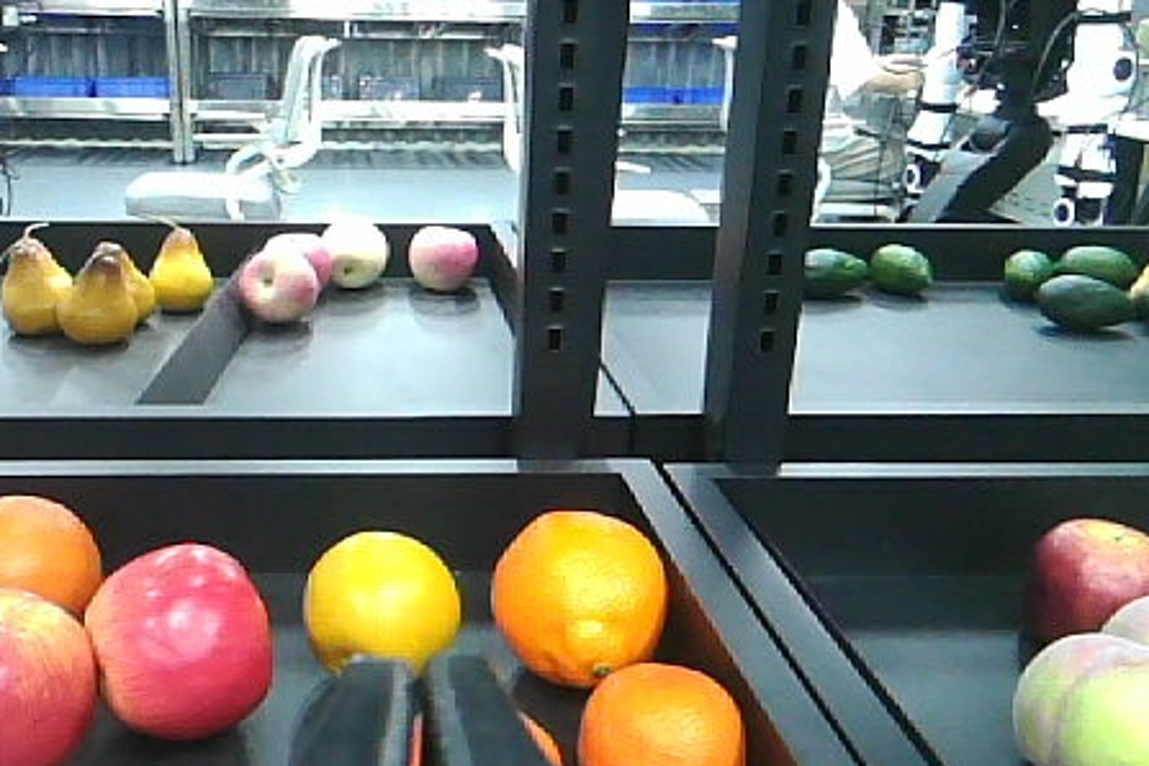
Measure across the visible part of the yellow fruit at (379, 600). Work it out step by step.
Real size: about 8.1 cm
Edge pixels: (304, 600), (458, 600)
Apparent size = 458 - 304 = 154 px
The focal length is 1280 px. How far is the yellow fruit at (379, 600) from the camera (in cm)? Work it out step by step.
Distance from the camera = focal length * real size / apparent size = 1280 * 8.1 / 154 = 67.3 cm
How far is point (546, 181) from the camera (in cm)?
78.3
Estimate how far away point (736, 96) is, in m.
0.801
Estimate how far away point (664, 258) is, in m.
1.577
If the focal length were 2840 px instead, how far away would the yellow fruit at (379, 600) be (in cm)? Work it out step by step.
Distance from the camera = focal length * real size / apparent size = 2840 * 8.1 / 154 = 149.4 cm
